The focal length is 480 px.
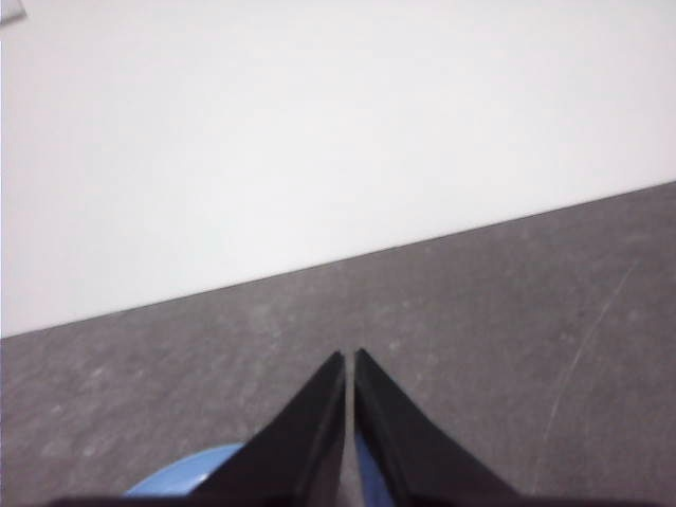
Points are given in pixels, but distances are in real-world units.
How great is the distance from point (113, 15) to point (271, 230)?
35.7 centimetres

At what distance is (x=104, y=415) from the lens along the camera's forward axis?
54.1 centimetres

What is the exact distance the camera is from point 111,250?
2.568ft

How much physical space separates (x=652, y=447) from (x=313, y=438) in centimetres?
32.6

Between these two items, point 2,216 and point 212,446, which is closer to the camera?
point 212,446

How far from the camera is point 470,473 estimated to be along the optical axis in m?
0.070

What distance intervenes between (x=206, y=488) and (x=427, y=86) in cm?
65.0

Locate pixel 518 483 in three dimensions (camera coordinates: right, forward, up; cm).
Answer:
(12.0, 31.6, -15.2)

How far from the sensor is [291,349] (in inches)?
21.96

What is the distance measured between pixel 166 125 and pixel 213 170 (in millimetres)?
89

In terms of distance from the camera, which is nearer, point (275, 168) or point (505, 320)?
point (505, 320)

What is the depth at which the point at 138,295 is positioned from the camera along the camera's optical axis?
815 millimetres

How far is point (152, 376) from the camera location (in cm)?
59.4

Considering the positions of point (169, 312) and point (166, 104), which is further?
point (169, 312)

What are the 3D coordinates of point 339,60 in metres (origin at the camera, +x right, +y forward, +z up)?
(0.002, 0.641, 0.259)

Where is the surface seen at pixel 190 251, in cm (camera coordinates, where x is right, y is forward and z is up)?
(-23.7, 77.4, 0.3)

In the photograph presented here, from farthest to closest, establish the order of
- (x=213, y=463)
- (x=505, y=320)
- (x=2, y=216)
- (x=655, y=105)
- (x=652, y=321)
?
(x=2, y=216)
(x=655, y=105)
(x=505, y=320)
(x=652, y=321)
(x=213, y=463)

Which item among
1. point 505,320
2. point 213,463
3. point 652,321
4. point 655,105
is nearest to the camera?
point 213,463

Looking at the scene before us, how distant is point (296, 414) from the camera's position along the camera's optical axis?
0.089 metres

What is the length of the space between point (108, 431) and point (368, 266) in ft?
1.291

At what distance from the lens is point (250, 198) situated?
73.0 centimetres

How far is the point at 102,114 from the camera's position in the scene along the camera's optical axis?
694mm

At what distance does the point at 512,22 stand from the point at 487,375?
17.87 inches
